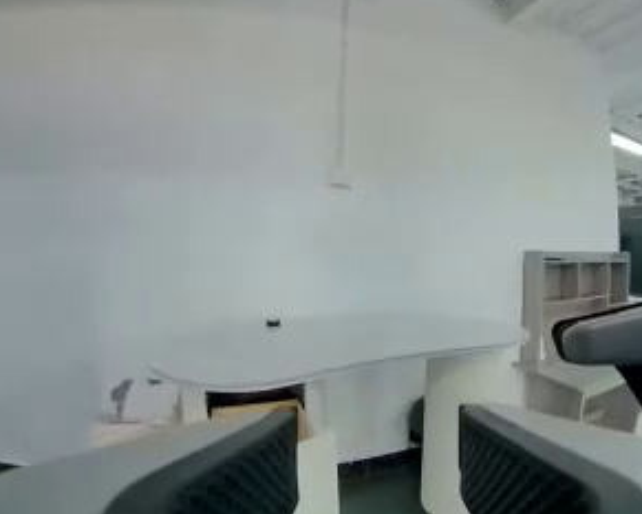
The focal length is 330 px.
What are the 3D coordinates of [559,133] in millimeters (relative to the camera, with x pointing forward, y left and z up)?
(1648, -1448, 777)

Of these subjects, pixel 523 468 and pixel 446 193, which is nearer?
pixel 523 468

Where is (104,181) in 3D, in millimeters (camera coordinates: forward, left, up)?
(1186, 831, 276)

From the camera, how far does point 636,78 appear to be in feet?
6.527

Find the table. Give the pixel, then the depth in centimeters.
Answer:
[325, 338], 102.5 centimeters

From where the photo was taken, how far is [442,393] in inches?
40.84

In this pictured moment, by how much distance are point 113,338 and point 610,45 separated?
3639mm

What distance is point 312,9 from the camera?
134.8 cm

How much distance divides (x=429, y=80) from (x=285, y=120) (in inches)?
29.65

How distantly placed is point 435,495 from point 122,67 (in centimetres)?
206.7

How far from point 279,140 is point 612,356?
1.342 meters

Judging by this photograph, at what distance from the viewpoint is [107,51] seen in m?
1.174

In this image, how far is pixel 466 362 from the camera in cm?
97.8

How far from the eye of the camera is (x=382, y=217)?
140.4 cm

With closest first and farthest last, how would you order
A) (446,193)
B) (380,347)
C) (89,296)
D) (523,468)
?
(523,468) → (380,347) → (89,296) → (446,193)

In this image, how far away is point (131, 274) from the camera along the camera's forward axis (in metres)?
1.206

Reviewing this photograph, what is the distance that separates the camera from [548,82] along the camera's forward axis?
1645 millimetres

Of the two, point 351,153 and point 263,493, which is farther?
point 351,153
